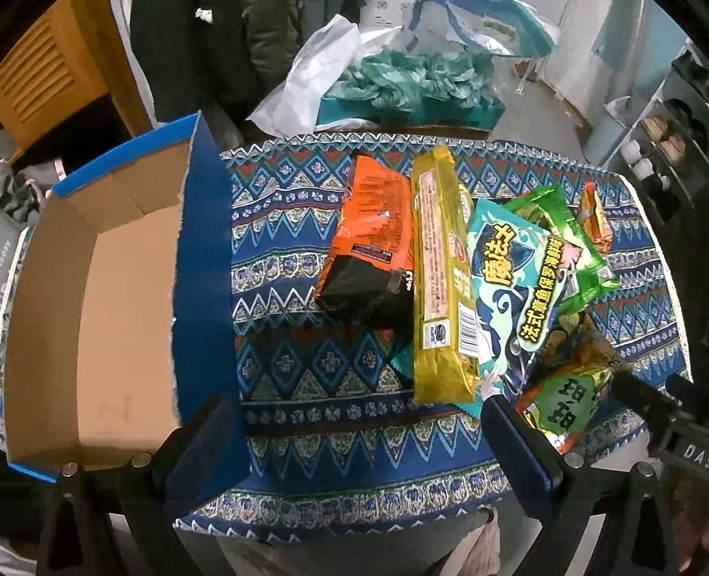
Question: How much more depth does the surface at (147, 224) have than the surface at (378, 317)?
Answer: 69 millimetres

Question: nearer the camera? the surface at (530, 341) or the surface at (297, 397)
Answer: the surface at (530, 341)

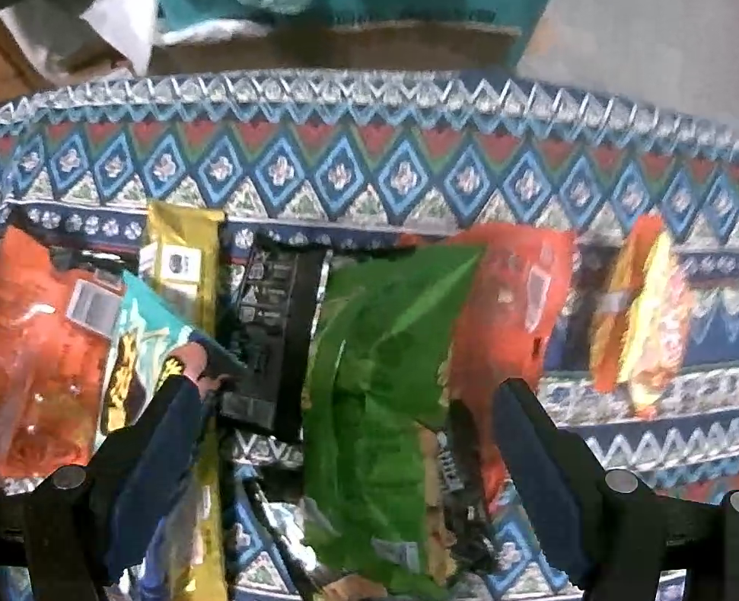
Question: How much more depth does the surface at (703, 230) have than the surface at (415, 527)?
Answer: 104 millimetres

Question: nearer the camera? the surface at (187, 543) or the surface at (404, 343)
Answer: the surface at (404, 343)

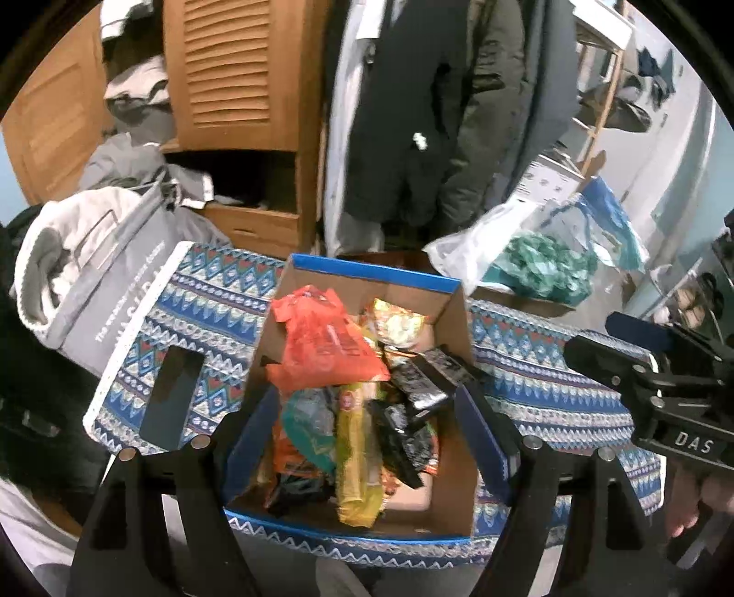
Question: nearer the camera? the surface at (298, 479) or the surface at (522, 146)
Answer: the surface at (298, 479)

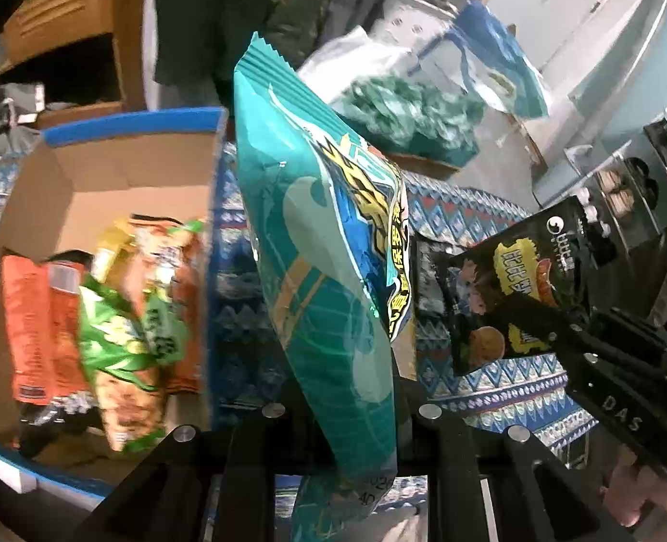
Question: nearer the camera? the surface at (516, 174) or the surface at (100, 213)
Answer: the surface at (100, 213)

